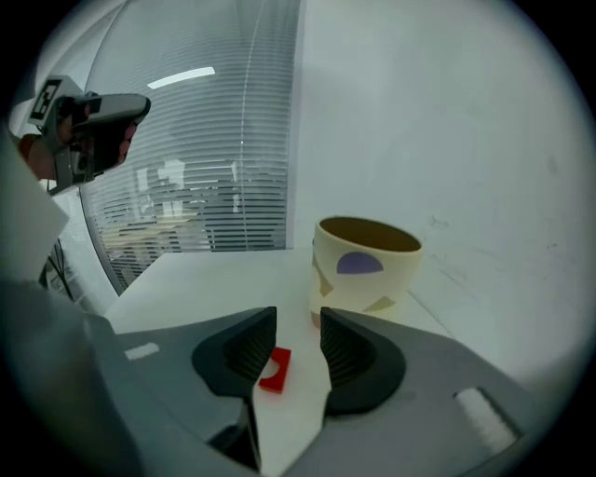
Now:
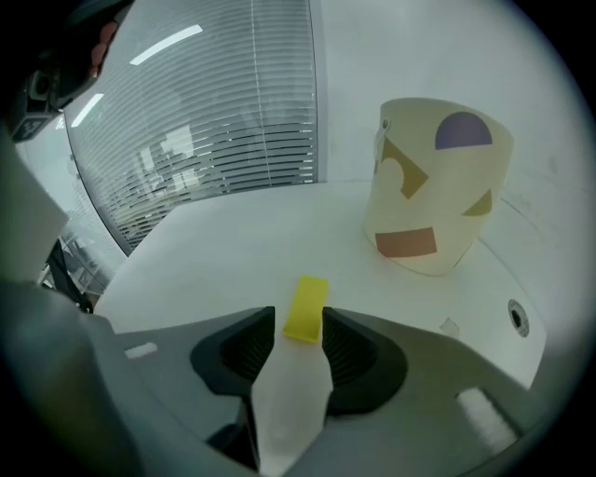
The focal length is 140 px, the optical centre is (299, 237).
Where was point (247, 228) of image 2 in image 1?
[220, 281]
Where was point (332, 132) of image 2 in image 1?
[300, 199]
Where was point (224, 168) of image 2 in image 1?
[210, 216]
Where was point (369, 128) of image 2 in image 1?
[332, 195]
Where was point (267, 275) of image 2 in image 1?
hidden
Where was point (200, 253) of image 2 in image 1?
[183, 297]
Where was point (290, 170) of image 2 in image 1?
[264, 226]
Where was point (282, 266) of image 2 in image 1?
hidden
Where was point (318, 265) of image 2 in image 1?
hidden
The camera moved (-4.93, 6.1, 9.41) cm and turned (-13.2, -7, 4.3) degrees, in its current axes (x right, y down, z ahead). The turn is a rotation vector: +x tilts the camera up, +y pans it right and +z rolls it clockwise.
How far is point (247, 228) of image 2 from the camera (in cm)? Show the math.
Same point in image 1: (220, 281)
Lens distortion: too large to triangulate
Depth ≈ 25.5 cm
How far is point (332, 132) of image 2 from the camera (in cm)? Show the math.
Same point in image 1: (300, 199)
Lens distortion: too large to triangulate
Depth ≈ 34.7 cm
